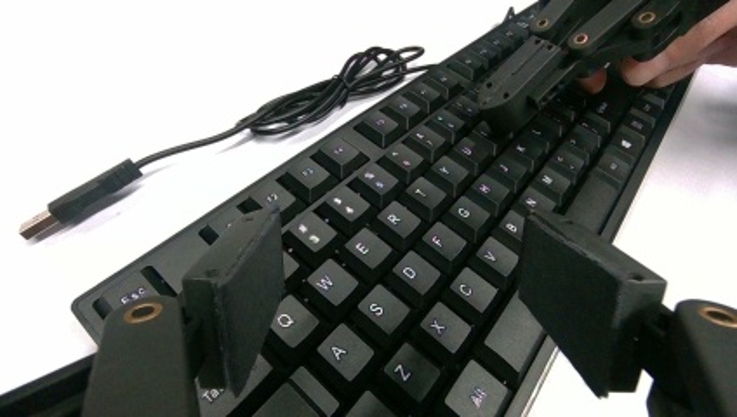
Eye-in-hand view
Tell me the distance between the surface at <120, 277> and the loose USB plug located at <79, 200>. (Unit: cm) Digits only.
5.0
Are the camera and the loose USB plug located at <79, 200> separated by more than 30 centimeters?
no
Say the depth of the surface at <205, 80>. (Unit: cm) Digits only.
22.3
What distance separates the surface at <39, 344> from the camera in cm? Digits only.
12.6
